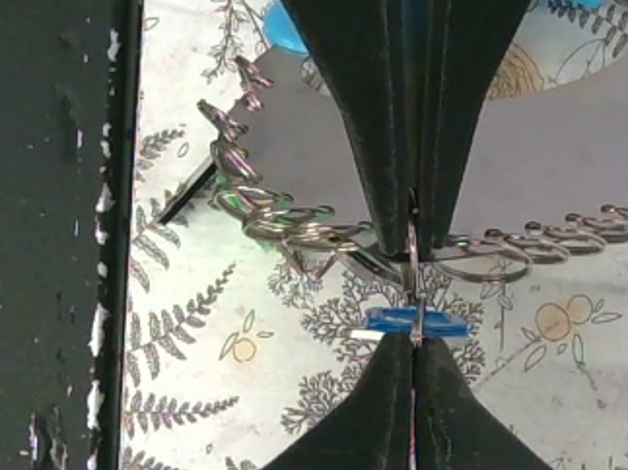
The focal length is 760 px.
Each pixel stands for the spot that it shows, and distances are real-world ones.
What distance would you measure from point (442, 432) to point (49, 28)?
0.21m

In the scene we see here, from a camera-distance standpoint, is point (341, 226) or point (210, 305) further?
point (210, 305)

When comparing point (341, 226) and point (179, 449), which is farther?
point (179, 449)

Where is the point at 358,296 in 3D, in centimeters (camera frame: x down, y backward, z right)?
(2.0, -24.8, 1.5)

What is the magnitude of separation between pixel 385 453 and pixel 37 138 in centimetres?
20.2

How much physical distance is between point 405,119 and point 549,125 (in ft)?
0.28

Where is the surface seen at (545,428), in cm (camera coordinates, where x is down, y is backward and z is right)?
(6.4, -24.1, 7.6)

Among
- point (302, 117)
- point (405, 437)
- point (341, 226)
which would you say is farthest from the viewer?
point (302, 117)

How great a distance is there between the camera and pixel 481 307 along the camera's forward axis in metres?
0.25

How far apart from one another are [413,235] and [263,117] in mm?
63

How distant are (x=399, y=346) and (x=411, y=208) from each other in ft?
0.08

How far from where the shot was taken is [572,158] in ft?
0.59

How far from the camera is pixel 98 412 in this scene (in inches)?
9.86

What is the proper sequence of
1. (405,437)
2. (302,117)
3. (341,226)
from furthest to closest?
1. (302,117)
2. (341,226)
3. (405,437)

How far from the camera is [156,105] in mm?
256

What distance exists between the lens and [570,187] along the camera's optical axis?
0.17m

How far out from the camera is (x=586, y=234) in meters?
0.17

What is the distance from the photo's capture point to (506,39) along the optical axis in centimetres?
10.6

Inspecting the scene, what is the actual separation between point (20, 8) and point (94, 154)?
5.2cm

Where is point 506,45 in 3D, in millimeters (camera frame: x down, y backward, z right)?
(-27, -106, 27)

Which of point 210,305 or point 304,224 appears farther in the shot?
point 210,305

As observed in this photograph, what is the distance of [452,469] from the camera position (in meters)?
0.08

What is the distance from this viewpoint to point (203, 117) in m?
0.26
